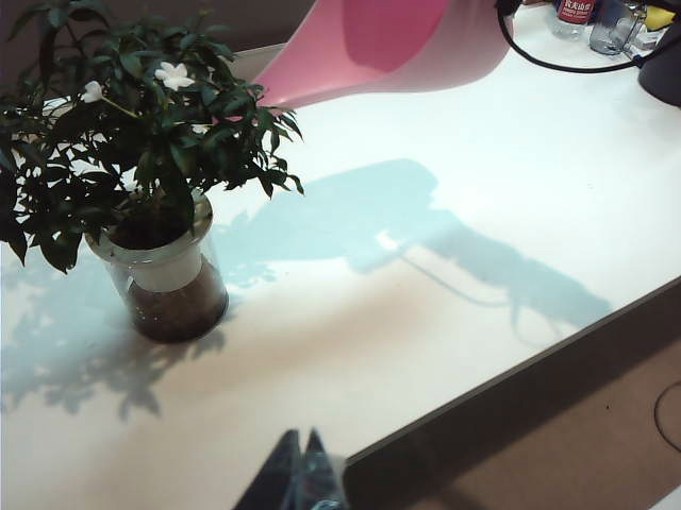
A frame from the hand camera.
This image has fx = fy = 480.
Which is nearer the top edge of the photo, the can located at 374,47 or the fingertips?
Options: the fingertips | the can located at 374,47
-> the can located at 374,47
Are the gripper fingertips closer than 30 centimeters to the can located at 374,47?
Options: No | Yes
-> No
